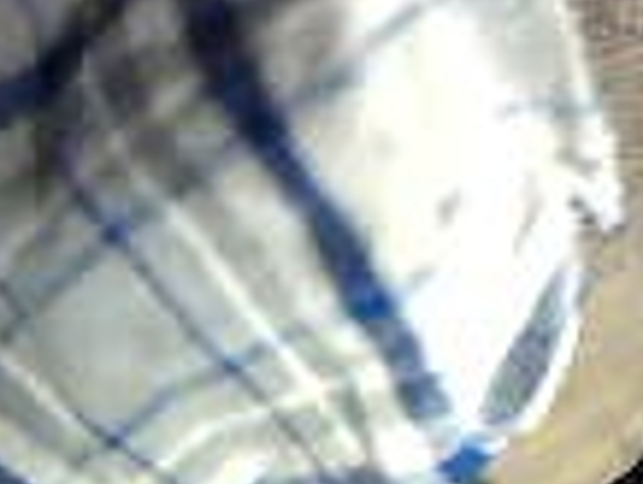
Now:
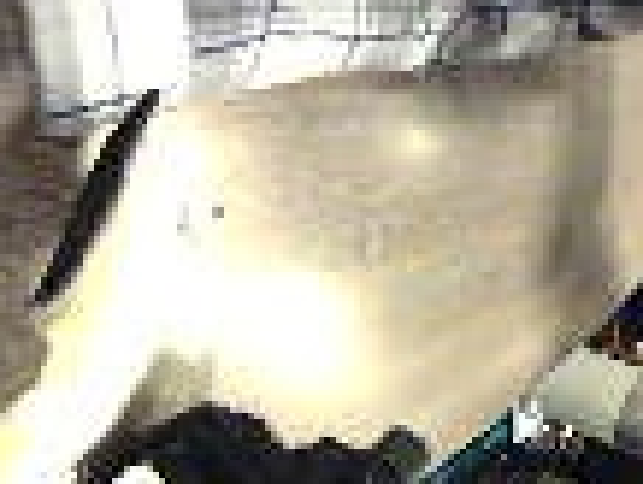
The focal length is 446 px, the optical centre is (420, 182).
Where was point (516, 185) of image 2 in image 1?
out of view
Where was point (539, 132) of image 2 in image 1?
out of view
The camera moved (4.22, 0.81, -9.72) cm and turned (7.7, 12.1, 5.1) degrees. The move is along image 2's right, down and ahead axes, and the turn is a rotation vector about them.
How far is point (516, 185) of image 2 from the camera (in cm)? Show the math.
In image 1: out of view, so can't triangulate
Estimated depth ≈ 29.0 cm
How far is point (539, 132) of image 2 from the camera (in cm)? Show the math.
In image 1: out of view, so can't triangulate
Estimated depth ≈ 30.1 cm
